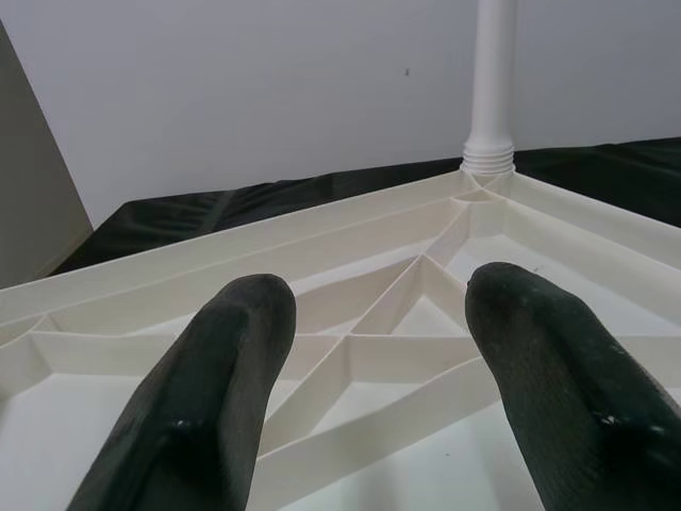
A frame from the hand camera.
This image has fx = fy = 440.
measured depth of the surface at (384,412) (cm): 19.1
depth reading for the surface at (370,379) (cm): 24.4
depth of the surface at (524,431) (cm): 7.9
estimated depth of the surface at (409,81) (cm): 58.2
camera depth of the surface at (628,308) (cm): 28.6
the surface at (77,376) distance from viewpoint (cm): 27.7
